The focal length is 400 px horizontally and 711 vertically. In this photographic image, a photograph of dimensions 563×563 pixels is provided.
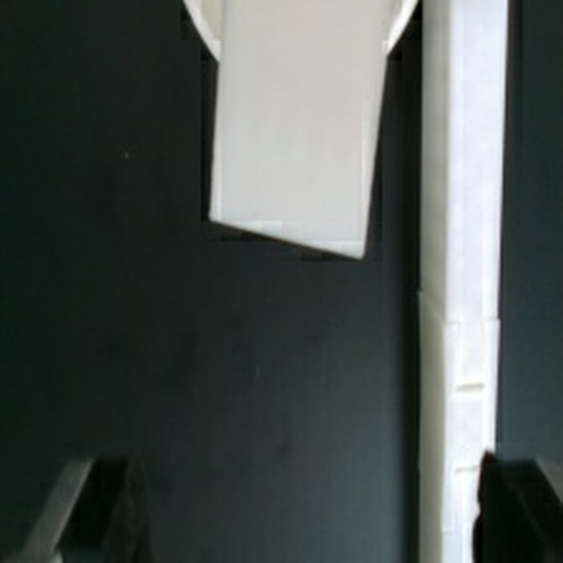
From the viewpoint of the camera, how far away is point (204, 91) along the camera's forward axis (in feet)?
0.565

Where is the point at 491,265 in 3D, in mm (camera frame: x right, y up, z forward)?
(78, 3, 151)

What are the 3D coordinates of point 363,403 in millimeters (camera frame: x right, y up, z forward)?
(37, -34, 191)

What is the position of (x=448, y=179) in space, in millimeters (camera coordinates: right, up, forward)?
(61, 20, 149)

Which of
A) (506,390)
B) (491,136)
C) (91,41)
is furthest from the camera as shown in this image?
(506,390)

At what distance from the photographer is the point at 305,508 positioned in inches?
7.78

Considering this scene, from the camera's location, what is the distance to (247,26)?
0.084 metres

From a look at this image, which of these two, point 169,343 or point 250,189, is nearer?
point 250,189

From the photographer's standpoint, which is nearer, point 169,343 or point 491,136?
point 491,136

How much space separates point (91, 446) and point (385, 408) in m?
0.143

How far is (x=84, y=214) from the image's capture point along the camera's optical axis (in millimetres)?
180

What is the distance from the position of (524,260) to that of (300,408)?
0.110 m

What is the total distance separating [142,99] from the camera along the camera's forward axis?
0.173 m

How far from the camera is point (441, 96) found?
0.153 meters

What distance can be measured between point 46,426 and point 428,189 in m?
0.189

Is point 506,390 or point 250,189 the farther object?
point 506,390

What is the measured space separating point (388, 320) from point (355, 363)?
0.062 ft

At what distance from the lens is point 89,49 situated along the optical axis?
17.0 cm

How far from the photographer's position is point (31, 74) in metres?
0.172

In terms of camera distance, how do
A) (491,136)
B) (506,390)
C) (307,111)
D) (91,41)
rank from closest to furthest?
(307,111) < (491,136) < (91,41) < (506,390)

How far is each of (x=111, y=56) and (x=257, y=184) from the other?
115mm

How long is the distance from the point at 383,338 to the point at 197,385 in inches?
3.51

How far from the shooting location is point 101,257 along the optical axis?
0.598 feet
